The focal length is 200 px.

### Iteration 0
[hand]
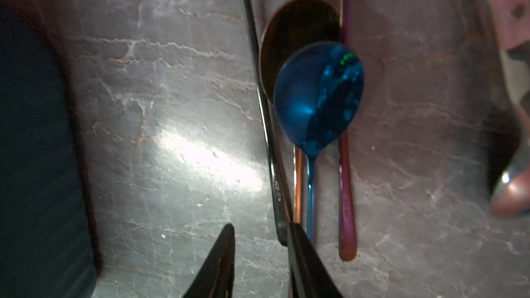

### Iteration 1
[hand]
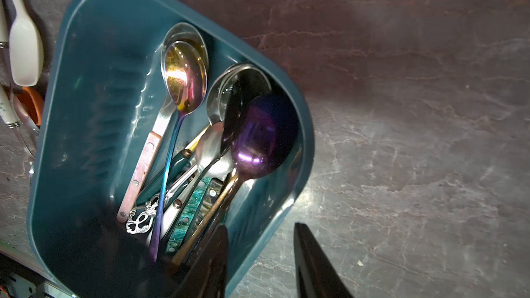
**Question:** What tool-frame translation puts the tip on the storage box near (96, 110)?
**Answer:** 5.2 in to the left, 1.0 in up, 3.3 in forward

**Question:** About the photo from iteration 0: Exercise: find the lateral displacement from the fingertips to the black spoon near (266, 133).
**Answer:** 0.1 in to the right

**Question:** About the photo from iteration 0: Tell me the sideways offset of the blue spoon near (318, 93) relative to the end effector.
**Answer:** 0.9 in to the right

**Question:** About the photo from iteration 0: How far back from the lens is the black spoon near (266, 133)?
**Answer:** 4.7 in

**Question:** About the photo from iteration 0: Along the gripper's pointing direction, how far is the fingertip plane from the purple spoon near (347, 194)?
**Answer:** 1.1 in

